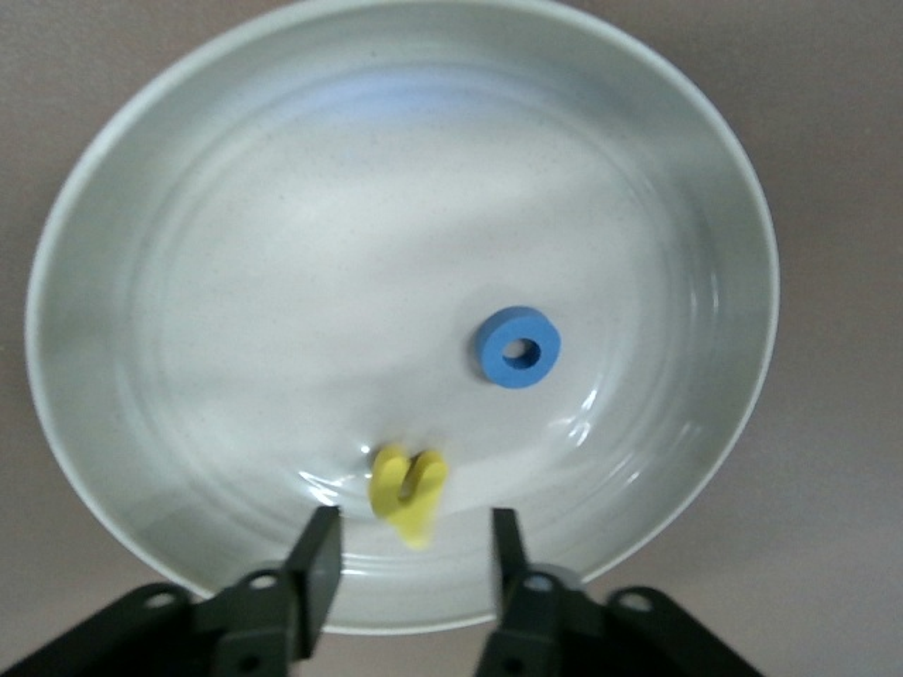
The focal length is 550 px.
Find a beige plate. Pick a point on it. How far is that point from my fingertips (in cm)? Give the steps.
Where the fingertips would meet: pixel (419, 539), depth ≈ 16.4 cm
Beige plate: pixel (170, 255), depth ≈ 13.8 cm
Forward = object depth - fingertip depth = 13.8 - 16.4 = -2.6 cm
Right of the fingertips ≈ -6.1 cm
Down from the fingertips ≈ -8.1 cm
Straight-line distance = √(forward² + right² + down²) = √((-2.6)² + (-6.1)² + (-8.1)²) = 10.5 cm
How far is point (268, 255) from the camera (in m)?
0.146
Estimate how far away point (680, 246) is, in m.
0.157
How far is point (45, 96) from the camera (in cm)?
12.5
